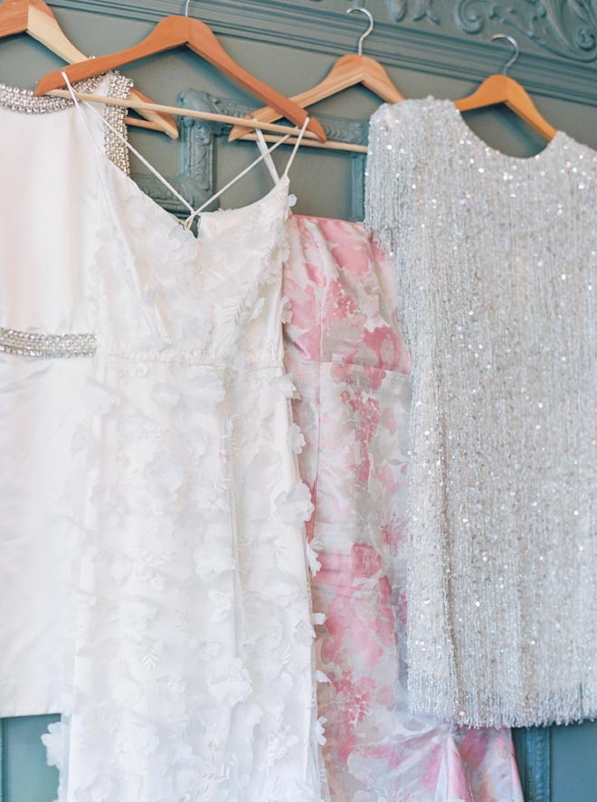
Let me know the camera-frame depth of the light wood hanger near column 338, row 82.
2.161 metres.
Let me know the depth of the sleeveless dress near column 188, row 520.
1.909 metres.
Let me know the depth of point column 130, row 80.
2.038 metres.
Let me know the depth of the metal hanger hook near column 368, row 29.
2.226 metres.
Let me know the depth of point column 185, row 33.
2.036 metres.
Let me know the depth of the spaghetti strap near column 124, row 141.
2.013 metres.
